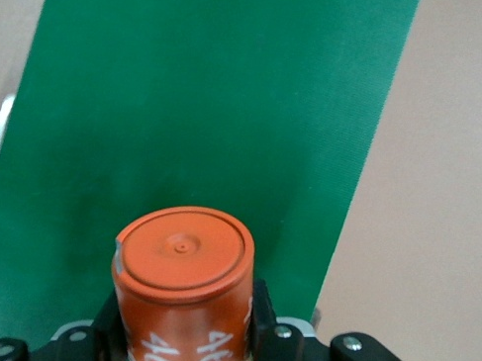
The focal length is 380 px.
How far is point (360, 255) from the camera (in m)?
0.270
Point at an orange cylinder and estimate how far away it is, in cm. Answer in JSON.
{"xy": [183, 259], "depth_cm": 11.3}
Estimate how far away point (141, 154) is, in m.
0.154
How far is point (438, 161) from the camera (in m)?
0.278
